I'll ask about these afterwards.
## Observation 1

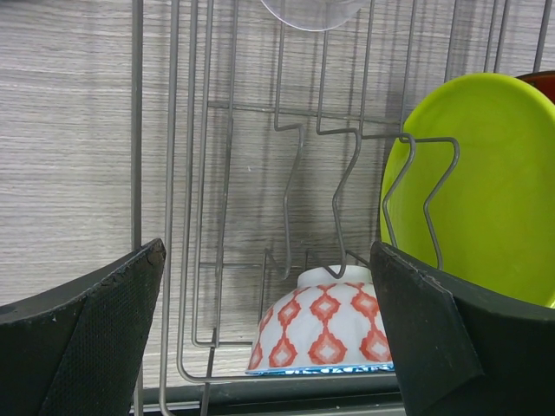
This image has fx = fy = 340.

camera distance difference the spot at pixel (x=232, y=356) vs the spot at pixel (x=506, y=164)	94 mm
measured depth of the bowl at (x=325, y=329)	168 mm
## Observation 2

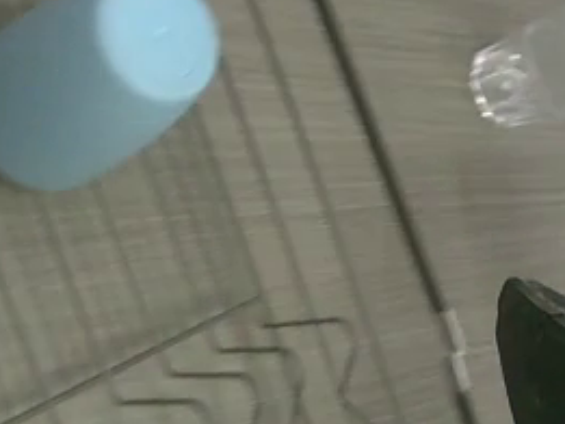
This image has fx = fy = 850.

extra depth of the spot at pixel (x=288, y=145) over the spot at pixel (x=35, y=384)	128 mm
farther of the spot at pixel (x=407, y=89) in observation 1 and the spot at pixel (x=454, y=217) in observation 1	The spot at pixel (x=407, y=89) in observation 1
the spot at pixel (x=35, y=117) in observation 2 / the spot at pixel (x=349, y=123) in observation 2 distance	262 mm
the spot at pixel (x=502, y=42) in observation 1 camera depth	266 mm
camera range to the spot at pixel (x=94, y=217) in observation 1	236 mm
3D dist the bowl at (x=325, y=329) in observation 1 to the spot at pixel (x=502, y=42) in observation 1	264 mm
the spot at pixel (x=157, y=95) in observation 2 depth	305 mm
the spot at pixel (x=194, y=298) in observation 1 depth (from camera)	257 mm
